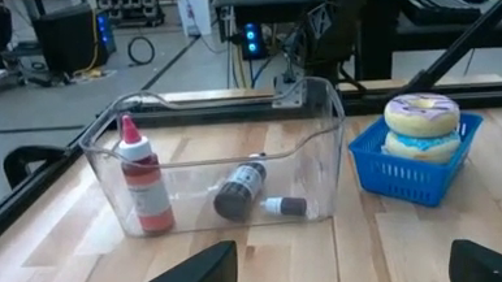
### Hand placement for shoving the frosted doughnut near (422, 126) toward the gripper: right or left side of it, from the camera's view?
Right

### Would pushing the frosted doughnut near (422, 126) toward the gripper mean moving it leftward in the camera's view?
Yes

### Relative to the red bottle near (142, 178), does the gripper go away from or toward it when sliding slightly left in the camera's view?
Toward

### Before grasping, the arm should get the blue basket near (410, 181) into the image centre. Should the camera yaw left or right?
Right

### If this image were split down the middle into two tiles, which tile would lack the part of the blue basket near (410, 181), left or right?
Left

